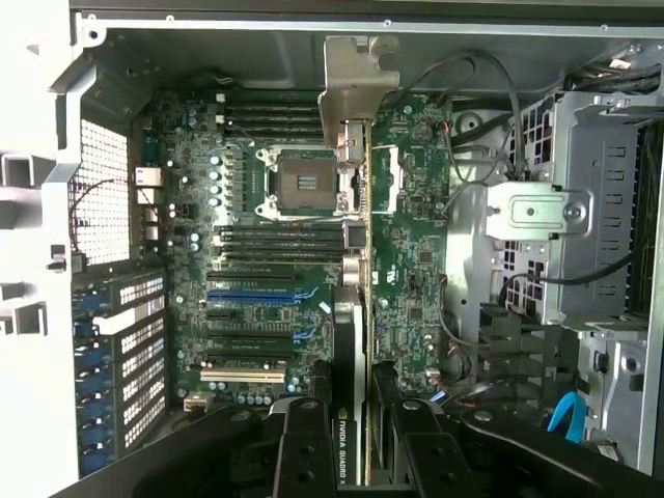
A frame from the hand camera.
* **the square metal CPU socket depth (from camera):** 16 in
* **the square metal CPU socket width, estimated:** 2 in
